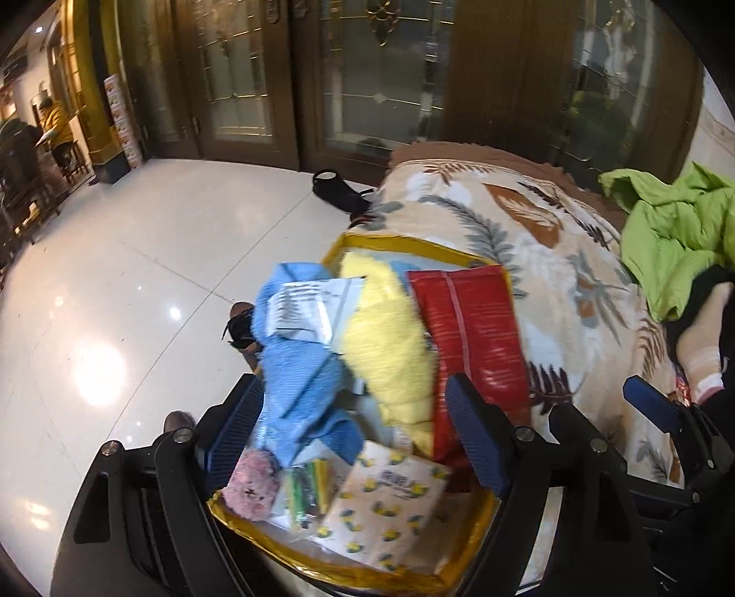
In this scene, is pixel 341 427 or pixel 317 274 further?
pixel 317 274

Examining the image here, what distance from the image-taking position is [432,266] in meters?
0.294

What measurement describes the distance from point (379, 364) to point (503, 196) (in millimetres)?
406

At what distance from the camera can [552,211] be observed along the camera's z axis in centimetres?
41.3

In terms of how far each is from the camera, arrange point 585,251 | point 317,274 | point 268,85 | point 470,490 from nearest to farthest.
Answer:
point 470,490 → point 317,274 → point 585,251 → point 268,85

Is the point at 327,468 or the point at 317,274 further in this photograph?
the point at 317,274

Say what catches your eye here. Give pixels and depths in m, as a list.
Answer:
- gold-rimmed bag [408, 244]: 0.286 m
- yellow towel [391, 349]: 0.168 m

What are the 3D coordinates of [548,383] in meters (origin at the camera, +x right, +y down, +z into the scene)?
(0.201, 0.085, 0.233)

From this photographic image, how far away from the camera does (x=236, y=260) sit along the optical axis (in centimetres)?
92.1

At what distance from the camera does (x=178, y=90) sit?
3.759ft

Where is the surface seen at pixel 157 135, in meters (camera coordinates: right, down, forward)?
(-1.525, -1.286, 1.521)

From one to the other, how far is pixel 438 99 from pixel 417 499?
3.723 feet

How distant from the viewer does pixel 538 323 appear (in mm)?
272

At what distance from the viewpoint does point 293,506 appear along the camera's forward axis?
14.8 cm

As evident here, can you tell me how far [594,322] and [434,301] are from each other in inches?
10.75

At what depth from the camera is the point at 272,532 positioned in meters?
0.150

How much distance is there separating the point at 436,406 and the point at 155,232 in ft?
4.519

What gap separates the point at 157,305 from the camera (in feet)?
2.625
